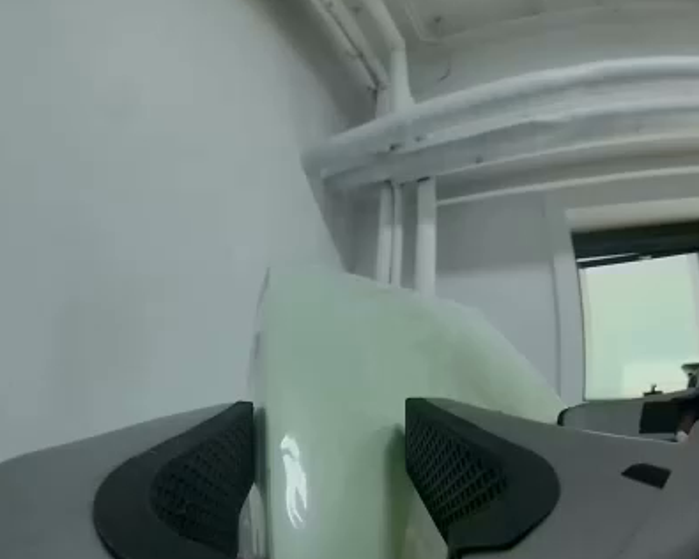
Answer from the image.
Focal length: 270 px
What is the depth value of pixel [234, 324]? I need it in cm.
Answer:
Around 83.9 centimetres.
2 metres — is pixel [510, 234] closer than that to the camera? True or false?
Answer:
true
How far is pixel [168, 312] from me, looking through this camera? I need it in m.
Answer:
That's 0.651 metres.
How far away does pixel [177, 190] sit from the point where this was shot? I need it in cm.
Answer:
The depth is 66.8 centimetres.
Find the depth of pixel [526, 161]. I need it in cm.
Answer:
It's roughly 104.8 centimetres from the lens.
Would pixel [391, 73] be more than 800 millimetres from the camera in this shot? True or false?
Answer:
true
